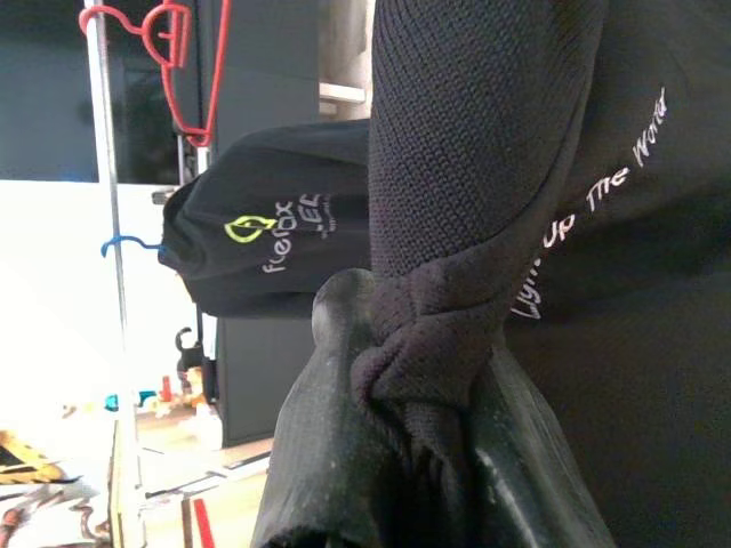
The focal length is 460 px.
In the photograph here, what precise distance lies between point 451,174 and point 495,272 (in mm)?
14

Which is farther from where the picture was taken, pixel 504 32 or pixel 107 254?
pixel 107 254

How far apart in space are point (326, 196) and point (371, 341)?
653mm

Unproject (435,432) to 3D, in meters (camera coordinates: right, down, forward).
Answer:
(0.008, 0.019, 0.057)

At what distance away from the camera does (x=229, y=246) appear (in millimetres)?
691

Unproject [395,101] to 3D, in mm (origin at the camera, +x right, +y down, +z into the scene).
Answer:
(4, -24, 63)

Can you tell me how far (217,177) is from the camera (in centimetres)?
60.7

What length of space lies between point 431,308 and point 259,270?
0.72m

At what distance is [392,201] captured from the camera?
2.52 inches

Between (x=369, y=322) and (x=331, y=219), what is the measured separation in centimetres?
67.3

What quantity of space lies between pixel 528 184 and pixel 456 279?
0.02 metres

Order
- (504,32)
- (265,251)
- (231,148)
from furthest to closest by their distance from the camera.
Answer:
(265,251) → (231,148) → (504,32)

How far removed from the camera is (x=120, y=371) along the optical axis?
68.8cm

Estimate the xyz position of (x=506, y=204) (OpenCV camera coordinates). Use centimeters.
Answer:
(1.8, -0.9, 6.0)

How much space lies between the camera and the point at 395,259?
64mm

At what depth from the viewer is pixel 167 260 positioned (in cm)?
67.1

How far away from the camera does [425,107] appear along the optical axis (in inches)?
2.40

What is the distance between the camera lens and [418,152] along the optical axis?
62mm

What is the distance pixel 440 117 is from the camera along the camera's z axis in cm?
6.0

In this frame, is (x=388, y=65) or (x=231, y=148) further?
(x=231, y=148)

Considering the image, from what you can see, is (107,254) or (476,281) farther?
(107,254)

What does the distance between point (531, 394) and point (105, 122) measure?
2.516 ft

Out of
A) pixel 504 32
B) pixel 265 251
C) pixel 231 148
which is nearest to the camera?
pixel 504 32
